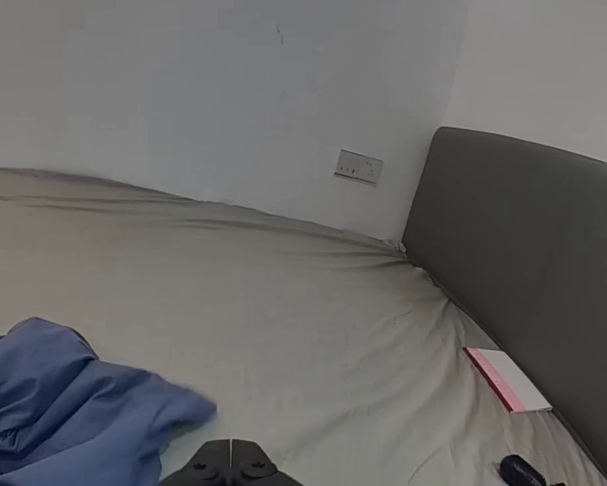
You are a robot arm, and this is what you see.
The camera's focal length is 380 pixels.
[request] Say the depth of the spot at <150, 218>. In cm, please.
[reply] It's roughly 101.7cm from the lens.
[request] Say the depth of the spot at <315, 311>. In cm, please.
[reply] It's roughly 77.2cm from the lens.
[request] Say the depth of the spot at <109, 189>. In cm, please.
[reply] It's roughly 116.2cm from the lens.
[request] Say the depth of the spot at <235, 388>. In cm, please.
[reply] It's roughly 48.5cm from the lens.
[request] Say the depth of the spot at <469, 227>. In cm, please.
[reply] It's roughly 109.2cm from the lens.
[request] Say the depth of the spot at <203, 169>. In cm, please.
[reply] It's roughly 131.3cm from the lens.
